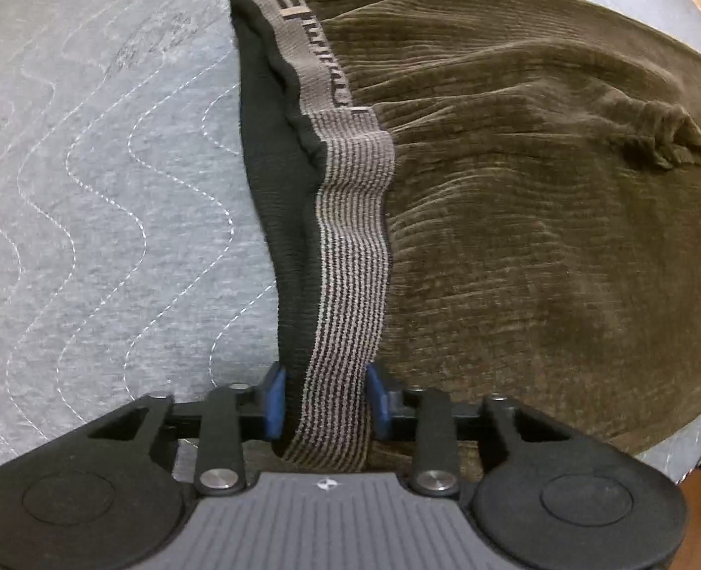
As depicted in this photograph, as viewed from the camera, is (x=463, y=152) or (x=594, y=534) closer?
(x=594, y=534)

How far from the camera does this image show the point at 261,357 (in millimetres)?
183

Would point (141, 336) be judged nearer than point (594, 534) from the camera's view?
No

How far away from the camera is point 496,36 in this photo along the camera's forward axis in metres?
0.233

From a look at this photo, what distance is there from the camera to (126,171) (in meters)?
0.194

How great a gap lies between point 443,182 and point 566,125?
0.387ft

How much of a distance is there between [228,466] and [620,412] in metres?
0.243

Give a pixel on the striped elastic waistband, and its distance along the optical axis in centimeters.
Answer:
(346,268), 16.3 centimeters

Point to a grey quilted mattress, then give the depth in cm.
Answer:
(74, 189), 18.8 cm

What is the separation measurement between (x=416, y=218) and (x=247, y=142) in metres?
0.103

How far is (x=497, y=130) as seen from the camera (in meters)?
0.203

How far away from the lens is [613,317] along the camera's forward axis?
197 mm

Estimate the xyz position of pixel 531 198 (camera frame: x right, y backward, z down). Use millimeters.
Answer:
(111, -205, -52)

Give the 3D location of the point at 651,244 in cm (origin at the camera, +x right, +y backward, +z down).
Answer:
(22.9, -21.3, -3.0)

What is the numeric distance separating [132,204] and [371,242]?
14.2 cm

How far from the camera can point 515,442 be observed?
0.071m

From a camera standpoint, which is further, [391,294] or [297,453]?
[391,294]

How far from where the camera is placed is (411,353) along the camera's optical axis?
17.8cm

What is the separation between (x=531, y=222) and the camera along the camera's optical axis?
0.662 feet

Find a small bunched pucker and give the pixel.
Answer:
(658, 144)
